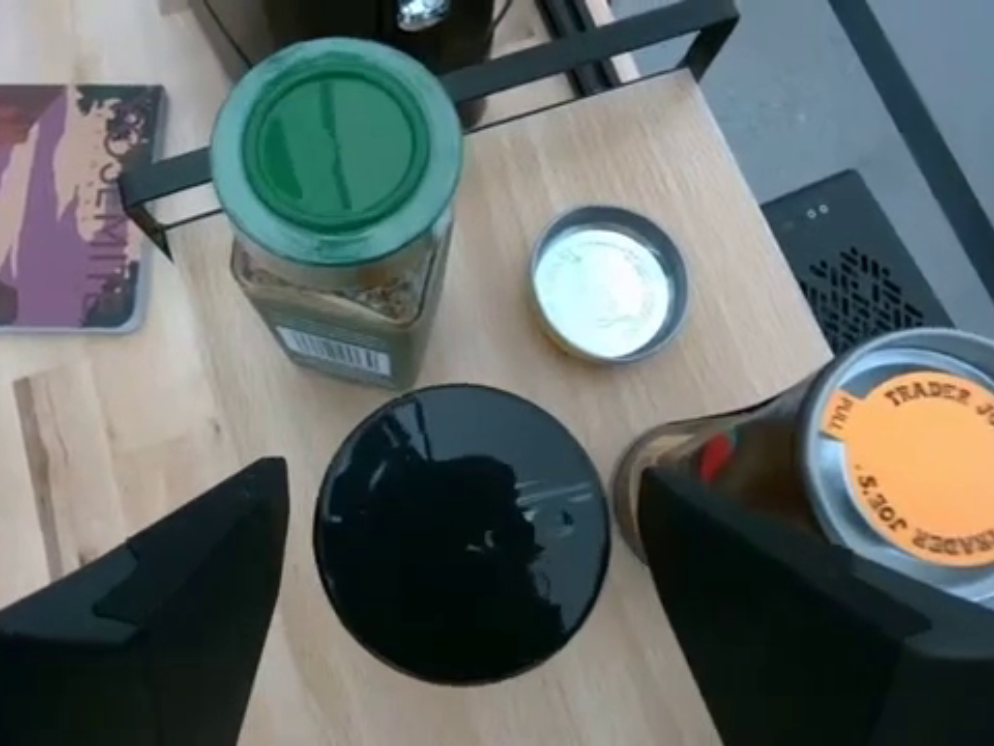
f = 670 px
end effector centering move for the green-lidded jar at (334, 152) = left: 0.9 in, up: 2.0 in
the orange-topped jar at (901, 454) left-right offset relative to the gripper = right: 2.8 in
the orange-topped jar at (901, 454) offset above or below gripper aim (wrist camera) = up: 0.2 in
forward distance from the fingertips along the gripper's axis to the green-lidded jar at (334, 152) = 1.1 in
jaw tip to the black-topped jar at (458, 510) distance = 0.3 in
